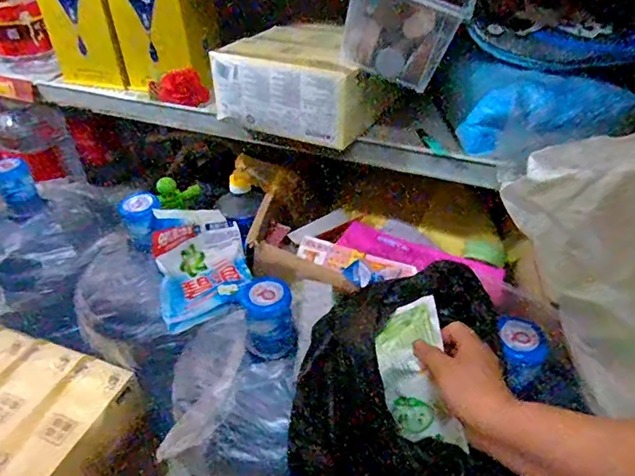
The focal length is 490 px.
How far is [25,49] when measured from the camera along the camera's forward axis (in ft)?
3.299

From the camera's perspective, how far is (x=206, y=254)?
2.416 ft

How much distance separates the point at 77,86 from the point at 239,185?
0.386 metres

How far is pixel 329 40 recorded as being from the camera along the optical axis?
28.90 inches

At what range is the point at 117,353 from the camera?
0.699m

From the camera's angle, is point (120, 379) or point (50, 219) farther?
point (50, 219)

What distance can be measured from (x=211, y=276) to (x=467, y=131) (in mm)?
433

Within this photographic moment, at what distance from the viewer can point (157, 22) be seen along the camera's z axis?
0.842 m

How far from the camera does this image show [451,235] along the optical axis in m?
0.906

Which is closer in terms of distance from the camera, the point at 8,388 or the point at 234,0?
the point at 8,388

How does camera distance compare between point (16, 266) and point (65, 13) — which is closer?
point (16, 266)

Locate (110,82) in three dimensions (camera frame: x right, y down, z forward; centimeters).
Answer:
(-39.9, -29.9, 93.9)

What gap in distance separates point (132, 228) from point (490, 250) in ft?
1.948

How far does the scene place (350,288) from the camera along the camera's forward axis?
2.320 feet

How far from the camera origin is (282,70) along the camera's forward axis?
26.95 inches

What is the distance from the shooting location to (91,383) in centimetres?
68.6

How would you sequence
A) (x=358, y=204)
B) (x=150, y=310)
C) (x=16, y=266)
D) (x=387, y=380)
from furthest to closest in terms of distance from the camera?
(x=358, y=204), (x=16, y=266), (x=150, y=310), (x=387, y=380)

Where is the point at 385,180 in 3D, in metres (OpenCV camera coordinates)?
(0.132, -0.111, 0.944)

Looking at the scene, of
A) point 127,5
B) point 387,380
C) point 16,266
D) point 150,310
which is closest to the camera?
point 387,380

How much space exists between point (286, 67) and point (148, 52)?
344mm

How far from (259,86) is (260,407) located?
44.5cm

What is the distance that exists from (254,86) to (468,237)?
45.9 cm

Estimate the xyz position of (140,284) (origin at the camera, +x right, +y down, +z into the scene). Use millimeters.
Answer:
(-250, 66, 688)
